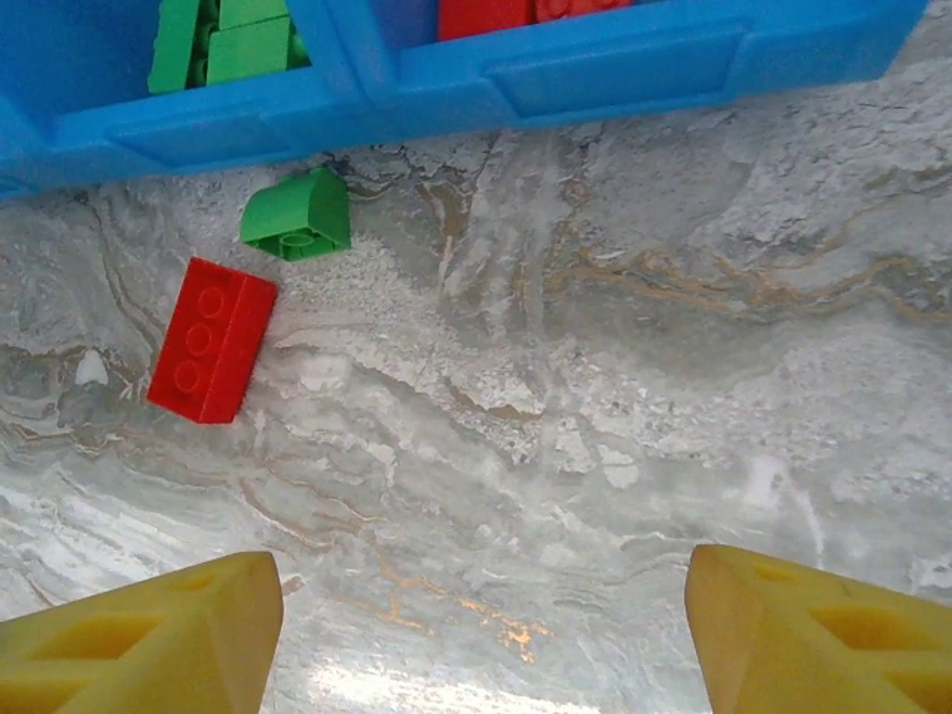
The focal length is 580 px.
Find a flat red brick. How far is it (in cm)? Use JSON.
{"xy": [213, 339], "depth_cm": 23.7}
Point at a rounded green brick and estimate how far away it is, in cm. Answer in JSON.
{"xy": [299, 216], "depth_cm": 21.8}
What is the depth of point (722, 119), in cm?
20.4
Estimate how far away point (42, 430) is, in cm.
29.2
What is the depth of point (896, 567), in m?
0.17
